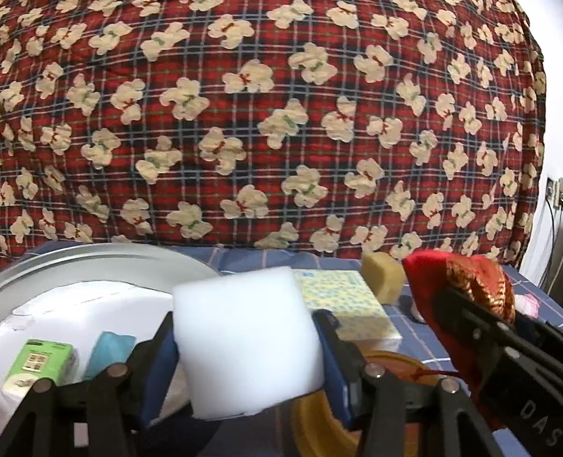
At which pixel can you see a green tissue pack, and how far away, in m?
[35, 365], 0.118 m

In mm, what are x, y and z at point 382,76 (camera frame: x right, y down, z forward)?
(185, -268, 399)

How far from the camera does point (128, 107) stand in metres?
0.353

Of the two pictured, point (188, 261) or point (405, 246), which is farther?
point (405, 246)

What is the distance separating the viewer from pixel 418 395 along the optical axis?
0.067 metres

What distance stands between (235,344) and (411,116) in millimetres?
506

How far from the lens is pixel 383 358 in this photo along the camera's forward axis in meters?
0.173

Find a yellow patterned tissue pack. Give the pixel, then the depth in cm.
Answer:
(346,305), 24.0 cm

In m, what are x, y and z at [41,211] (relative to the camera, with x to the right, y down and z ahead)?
(-0.508, -0.050, 0.408)

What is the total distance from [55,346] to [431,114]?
0.653 m

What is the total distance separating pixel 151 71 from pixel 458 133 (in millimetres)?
601

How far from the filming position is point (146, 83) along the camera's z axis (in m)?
0.350

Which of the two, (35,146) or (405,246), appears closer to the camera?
(35,146)

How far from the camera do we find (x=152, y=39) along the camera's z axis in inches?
12.76

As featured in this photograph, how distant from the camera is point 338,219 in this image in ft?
1.590

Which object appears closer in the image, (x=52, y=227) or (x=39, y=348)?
(x=39, y=348)

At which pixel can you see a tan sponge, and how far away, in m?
[384,277], 0.333 m

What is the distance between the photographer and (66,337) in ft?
0.615

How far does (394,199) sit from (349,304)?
0.323 m

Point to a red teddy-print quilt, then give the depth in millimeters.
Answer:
(232, 103), 380 millimeters

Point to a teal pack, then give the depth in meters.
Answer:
(110, 352), 0.169 meters

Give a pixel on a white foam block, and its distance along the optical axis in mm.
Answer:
[247, 341], 92 mm

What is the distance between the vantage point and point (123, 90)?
0.344 metres
